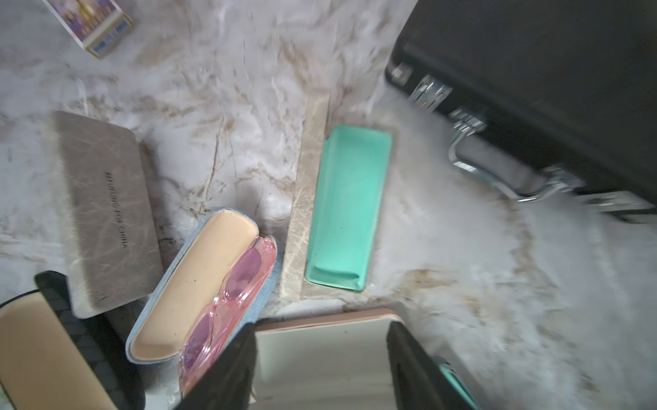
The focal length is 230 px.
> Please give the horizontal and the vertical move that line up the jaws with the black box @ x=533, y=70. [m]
0.183 m right; 0.095 m up.
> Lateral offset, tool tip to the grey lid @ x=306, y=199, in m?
0.015 m left.
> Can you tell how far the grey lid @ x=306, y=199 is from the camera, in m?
0.181 m.
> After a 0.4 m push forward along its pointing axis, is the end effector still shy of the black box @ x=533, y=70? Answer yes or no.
No.
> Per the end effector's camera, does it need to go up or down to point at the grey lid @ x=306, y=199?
Up.
